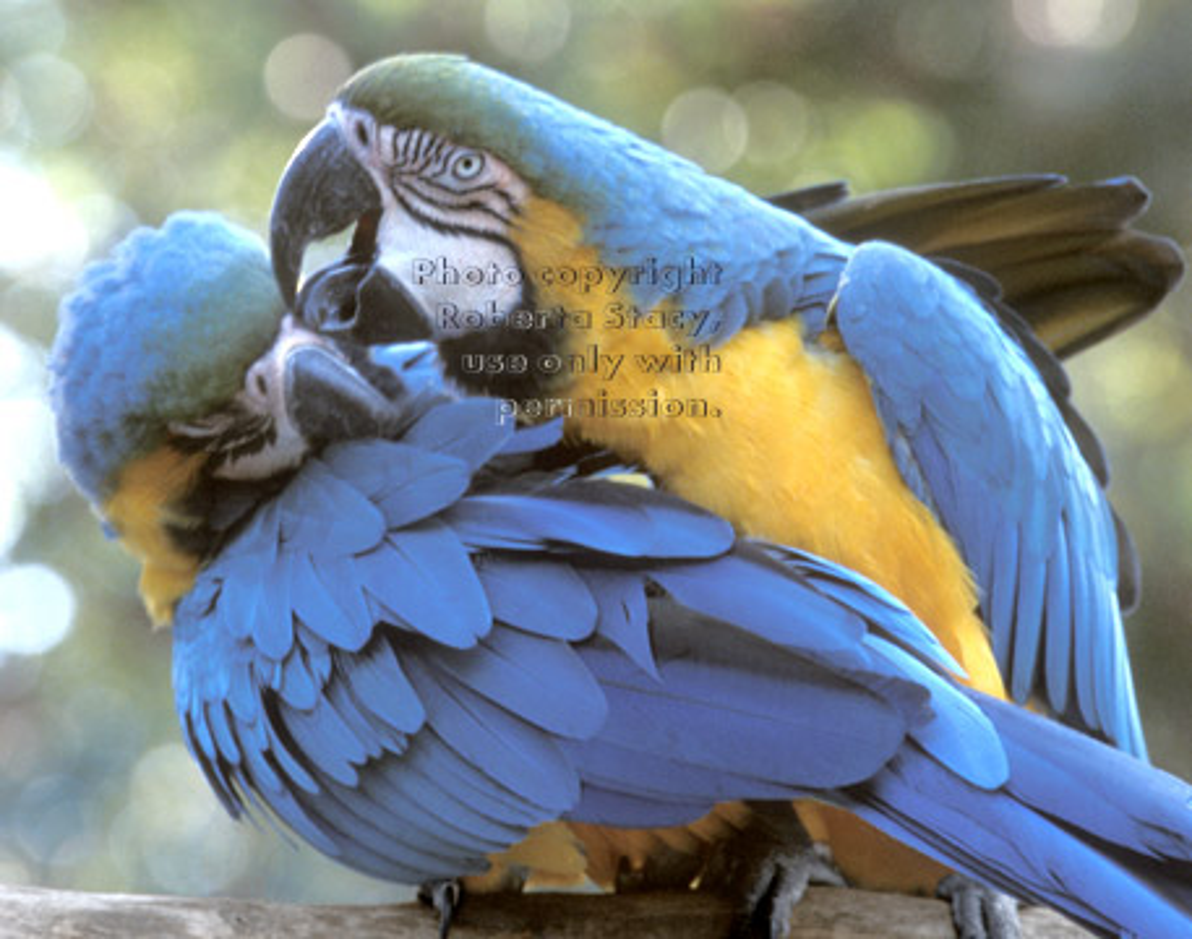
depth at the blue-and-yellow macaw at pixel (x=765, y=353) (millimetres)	882
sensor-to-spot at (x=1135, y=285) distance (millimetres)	1019
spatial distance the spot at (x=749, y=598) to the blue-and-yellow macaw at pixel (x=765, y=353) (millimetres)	129
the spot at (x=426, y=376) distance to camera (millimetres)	910
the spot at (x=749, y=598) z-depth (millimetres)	794
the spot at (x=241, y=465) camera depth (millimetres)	904
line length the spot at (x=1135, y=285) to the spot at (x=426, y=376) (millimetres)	344
